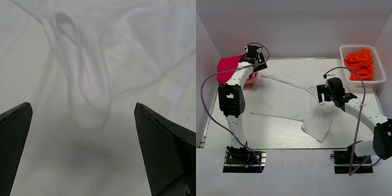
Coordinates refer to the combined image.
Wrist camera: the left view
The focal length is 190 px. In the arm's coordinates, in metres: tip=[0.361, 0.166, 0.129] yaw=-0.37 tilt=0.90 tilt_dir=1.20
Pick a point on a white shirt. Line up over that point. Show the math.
White shirt: at (86, 84)
Spot straight below the gripper: (86, 99)
Gap right in the picture ≈ 0.000 m
Gap up in the picture ≈ 0.020 m
Picture right, in the arm's axes = (cos(yaw), sin(yaw)) = (cos(-0.37), sin(-0.37)) = (0.932, -0.362)
Picture up, in the arm's axes = (-sin(yaw), cos(yaw)) = (0.362, 0.932)
Move = gap right * picture right + gap up * picture up = 0.000 * (0.932, -0.362) + 0.020 * (0.362, 0.932) = (0.007, 0.019) m
New position = tip + move = (0.361, 0.166) + (0.007, 0.019) = (0.368, 0.185) m
Distance to move = sqrt(0.007^2 + 0.019^2) = 0.02025 m
Lined up before moving (within 0.02 m)? 0.02025 >= 0.02, so no
